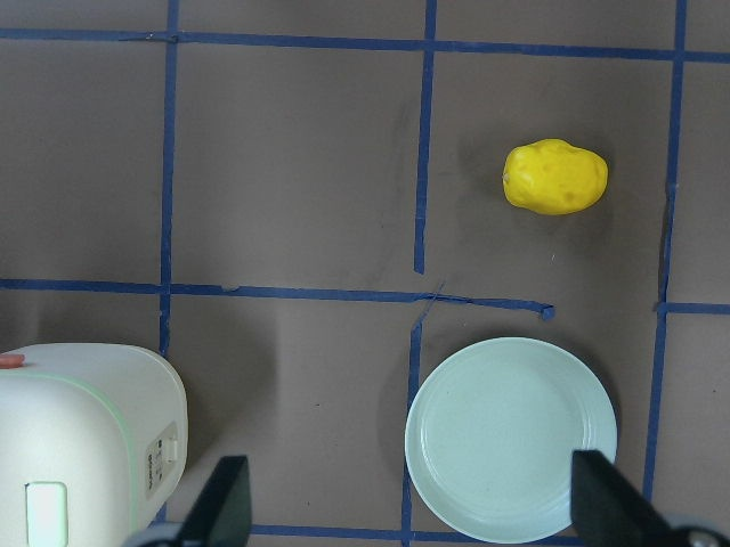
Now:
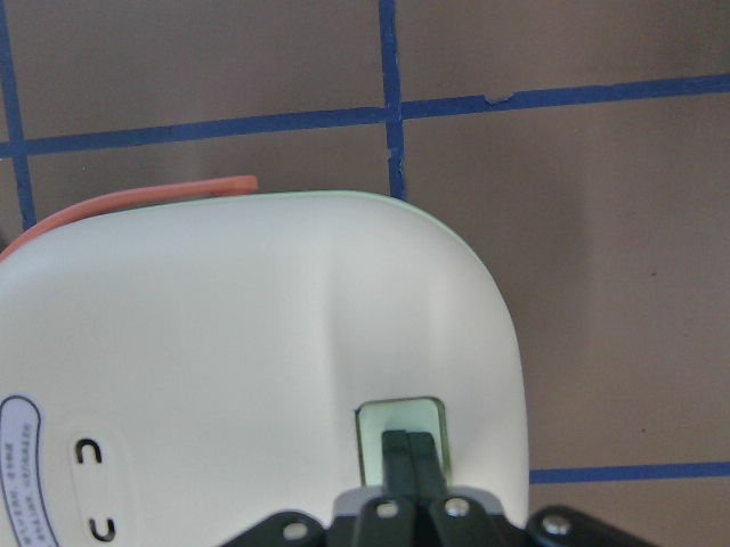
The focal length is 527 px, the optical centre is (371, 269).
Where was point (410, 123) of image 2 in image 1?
[174, 297]
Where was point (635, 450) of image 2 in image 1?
[303, 516]
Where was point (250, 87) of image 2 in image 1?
[77, 262]
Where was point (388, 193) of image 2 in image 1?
[157, 338]
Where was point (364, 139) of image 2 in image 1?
[146, 303]
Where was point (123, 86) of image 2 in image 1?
out of view
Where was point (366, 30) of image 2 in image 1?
[153, 238]
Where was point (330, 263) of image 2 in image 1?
[30, 417]
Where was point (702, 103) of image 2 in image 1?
[349, 305]
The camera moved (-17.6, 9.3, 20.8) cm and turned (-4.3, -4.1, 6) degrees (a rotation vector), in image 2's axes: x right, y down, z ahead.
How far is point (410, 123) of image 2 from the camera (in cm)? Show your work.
In image 1: (174, 297)
Lens distortion: small
With the camera's turn undone = (174, 297) rotated by (4.3, 4.1, -6) degrees = (218, 275)
Parallax in x = 218 - 410 = -192 px
Pixels from centre = 218 - 371 = -153 px
Depth = (focal length * move right - pixels from centre * move ahead) / parallax = (527 * (-17.6) - (-153) * 20.8) / (-192) = (-9275.2 - (-3182.4)) / (-192) = -6092.8 / (-192) = 31.7 cm
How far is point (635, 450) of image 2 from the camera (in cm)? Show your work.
In image 1: (303, 516)
Lens distortion: small
With the camera's turn undone = (303, 516) rotated by (4.3, 4.1, -6) degrees = (366, 472)
Parallax in x = 366 - 635 = -269 px
Pixels from centre = 366 - 371 = -5 px
Depth = (focal length * move right - pixels from centre * move ahead) / parallax = (527 * (-17.6) - (-5) * 20.8) / (-269) = (-9275.2 - (-104)) / (-269) = -9171.2 / (-269) = 34.1 cm
